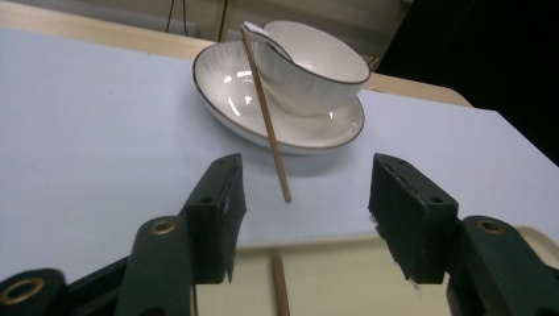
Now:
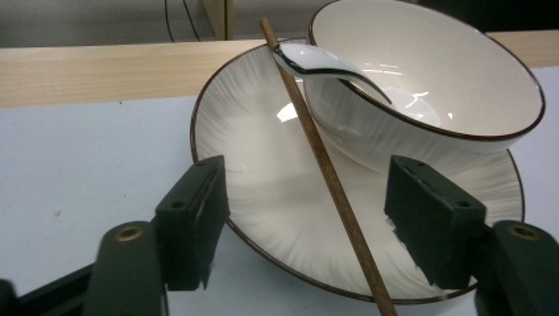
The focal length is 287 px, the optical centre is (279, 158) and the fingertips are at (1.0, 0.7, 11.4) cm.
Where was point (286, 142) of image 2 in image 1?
[245, 93]
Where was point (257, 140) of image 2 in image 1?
[227, 86]
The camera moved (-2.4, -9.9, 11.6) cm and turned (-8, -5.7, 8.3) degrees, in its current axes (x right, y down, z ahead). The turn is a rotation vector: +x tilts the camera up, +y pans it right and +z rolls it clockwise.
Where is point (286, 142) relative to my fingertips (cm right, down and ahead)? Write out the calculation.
Match in image 1: (245, 93)
Lens distortion: small
Without the rotation = (245, 93) rotated by (8, 5.7, -8.3) degrees = (261, 54)
Disparity in y = 54 − 142 = -88 px
Pixels from centre = 54 − 158 = -104 px
Depth = (focal length × move down − pixels from centre × move ahead) / disparity = (287 × (-9.9) − (-104) × 11.6) / (-88) = (-2841.3 − (-1206.4)) / (-88) = -1634.9 / (-88) = 18.6 cm
Right of the camera = (x − centre x) × depth / focal length = (286 − 279) × 18.6 / 287 = 0.5 cm
Down from the camera = (y − centre y) × depth / focal length = (142 − 158) × 18.6 / 287 = -1.0 cm
Offset = (right, down, depth) − fingertips = (0.5, -1.0, 18.6) − (1.0, 0.7, 11.4) = (-0.5, -1.7, 7.2) cm
Is that point where the fingertips would close? no
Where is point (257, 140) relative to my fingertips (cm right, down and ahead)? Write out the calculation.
Match in image 1: (227, 86)
Lens distortion: small
Without the rotation = (227, 86) rotated by (8, 5.7, -8.3) degrees = (241, 50)
Disparity in y = 50 − 140 = -90 px
Pixels from centre = 50 − 158 = -108 px
Depth = (focal length × move down − pixels from centre × move ahead) / disparity = (287 × (-9.9) − (-108) × 11.6) / (-90) = (-2841.3 − (-1252.8)) / (-90) = -1588.5 / (-90) = 17.6 cm
Right of the camera = (x − centre x) × depth / focal length = (257 − 279) × 17.6 / 287 = -1.3 cm
Down from the camera = (y − centre y) × depth / focal length = (140 − 158) × 17.6 / 287 = -1.1 cm
Offset = (right, down, depth) − fingertips = (-1.3, -1.1, 17.6) − (1.0, 0.7, 11.4) = (-2.3, -1.8, 6.2) cm
Is that point where the fingertips would close? no
